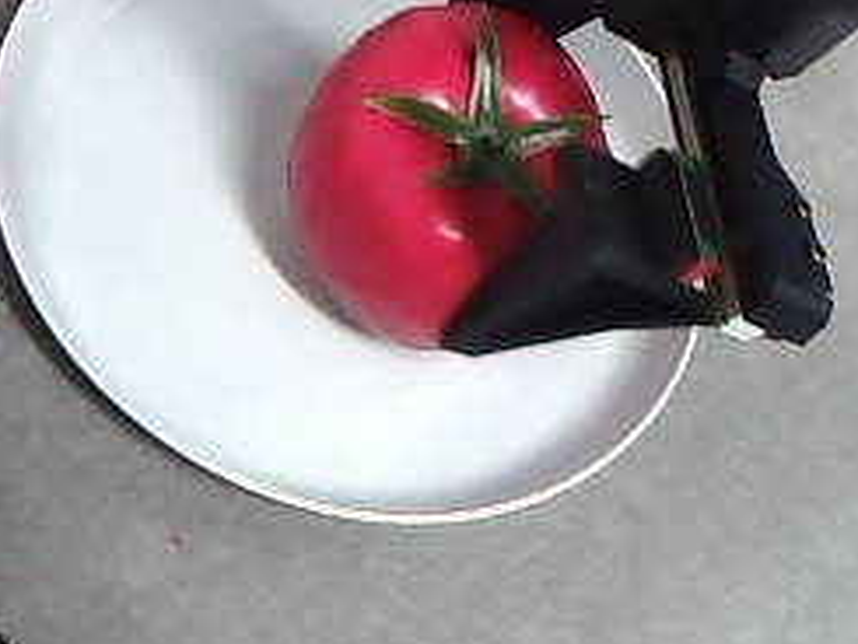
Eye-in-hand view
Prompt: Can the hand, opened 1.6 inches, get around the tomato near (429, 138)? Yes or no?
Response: no

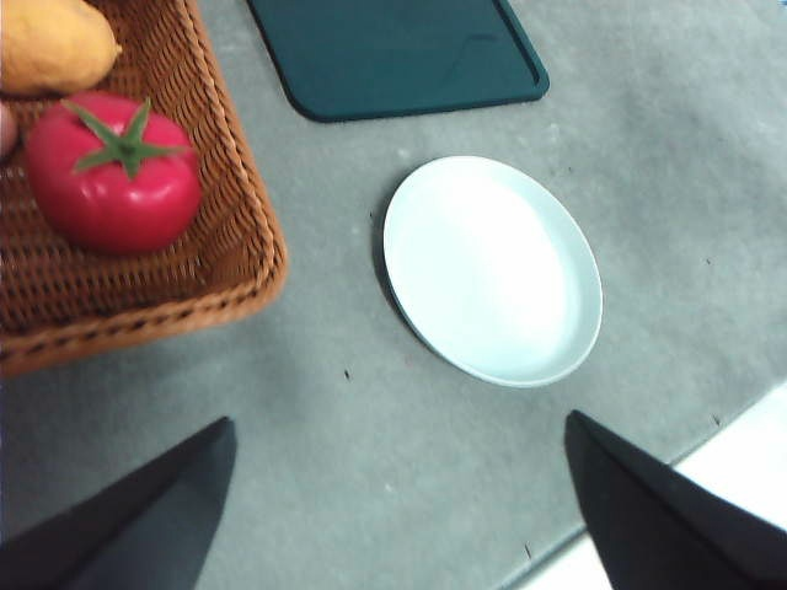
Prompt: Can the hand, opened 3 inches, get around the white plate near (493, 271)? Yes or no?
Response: no

